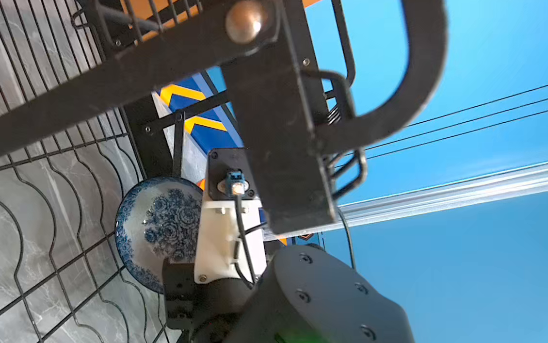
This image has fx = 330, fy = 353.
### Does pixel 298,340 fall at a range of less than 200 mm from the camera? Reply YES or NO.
YES.

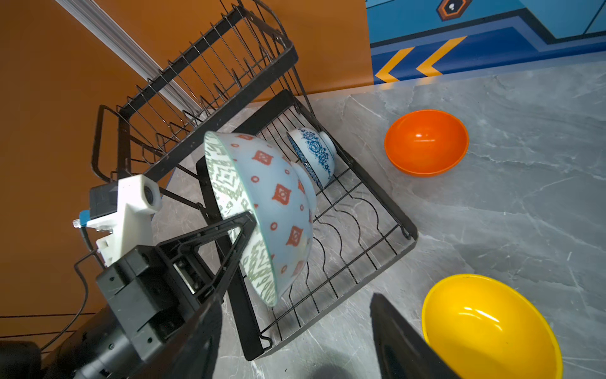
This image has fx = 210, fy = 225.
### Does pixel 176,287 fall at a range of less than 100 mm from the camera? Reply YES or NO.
NO.

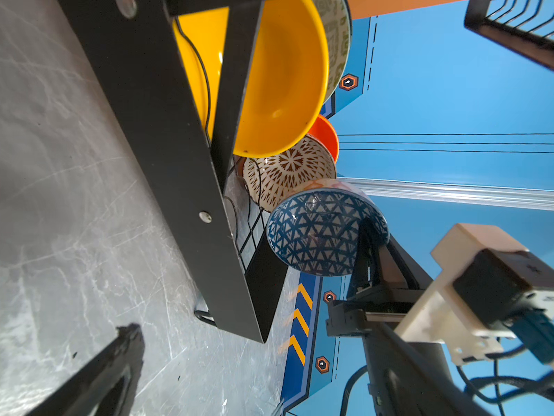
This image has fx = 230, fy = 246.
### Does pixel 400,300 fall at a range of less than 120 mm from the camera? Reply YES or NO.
NO.

